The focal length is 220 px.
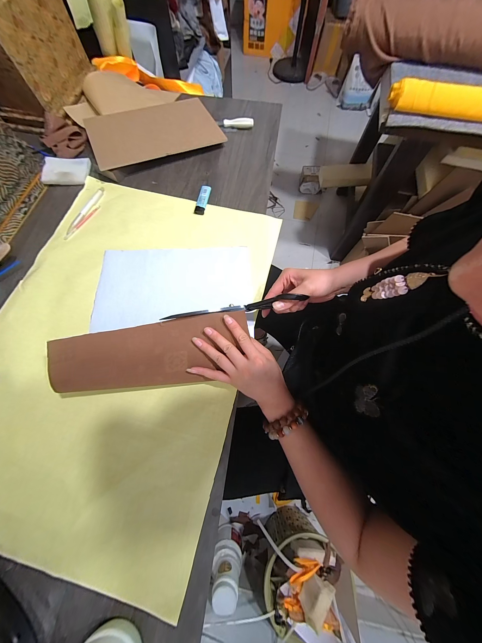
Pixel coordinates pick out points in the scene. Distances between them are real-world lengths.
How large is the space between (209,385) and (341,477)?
0.757 feet

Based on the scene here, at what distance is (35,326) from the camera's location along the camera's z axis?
389mm

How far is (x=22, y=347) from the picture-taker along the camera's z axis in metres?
0.37

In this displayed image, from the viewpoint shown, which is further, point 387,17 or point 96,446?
point 387,17

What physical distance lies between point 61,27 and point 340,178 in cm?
124.3

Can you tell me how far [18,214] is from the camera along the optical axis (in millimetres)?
461

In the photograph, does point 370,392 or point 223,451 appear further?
point 223,451

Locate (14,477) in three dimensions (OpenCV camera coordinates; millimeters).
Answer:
(-336, 230, 319)

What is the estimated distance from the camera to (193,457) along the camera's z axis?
33.0 centimetres

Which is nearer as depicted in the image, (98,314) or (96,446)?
(96,446)

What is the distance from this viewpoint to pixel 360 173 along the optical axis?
1222mm

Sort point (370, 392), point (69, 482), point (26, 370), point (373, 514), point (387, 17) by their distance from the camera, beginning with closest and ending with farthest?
point (370, 392) < point (373, 514) < point (69, 482) < point (26, 370) < point (387, 17)

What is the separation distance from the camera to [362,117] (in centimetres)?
171.0

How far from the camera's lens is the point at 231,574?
0.66 meters

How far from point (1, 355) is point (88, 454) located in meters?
0.23

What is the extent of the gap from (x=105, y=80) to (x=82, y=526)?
3.226 ft

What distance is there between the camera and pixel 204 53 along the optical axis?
1.08 meters

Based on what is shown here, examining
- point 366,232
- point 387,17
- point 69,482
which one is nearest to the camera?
point 69,482

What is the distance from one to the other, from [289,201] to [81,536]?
1688 mm

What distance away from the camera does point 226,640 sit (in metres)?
0.55

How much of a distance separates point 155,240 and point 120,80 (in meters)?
0.53

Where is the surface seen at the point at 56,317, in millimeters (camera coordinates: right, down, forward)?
(-343, -8, 400)

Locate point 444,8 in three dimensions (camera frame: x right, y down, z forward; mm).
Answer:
(546, -839, 578)
